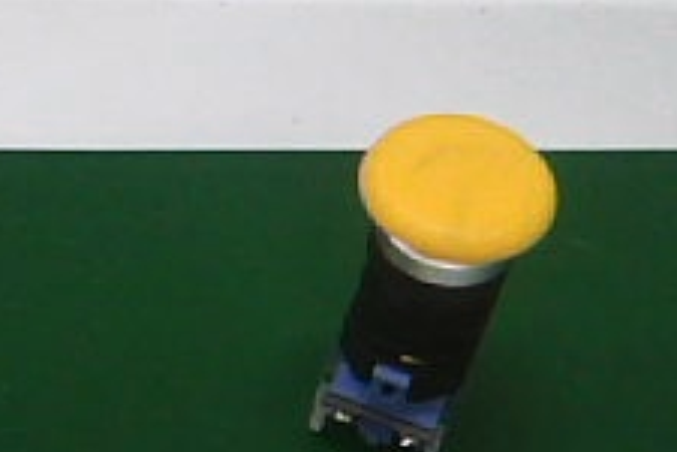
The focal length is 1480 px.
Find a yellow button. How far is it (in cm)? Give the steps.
Location: (455, 185)
Opposite edges: (359, 189), (555, 189)
Size in the image = 555 − 359 = 196 px
True size ≈ 3.7 cm
Depth = focal length × true size ÷ size in the image = 1480 × 3.7 ÷ 196 = 27.9 cm
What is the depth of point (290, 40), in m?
0.53
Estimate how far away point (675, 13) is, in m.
0.55
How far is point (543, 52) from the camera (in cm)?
53.4
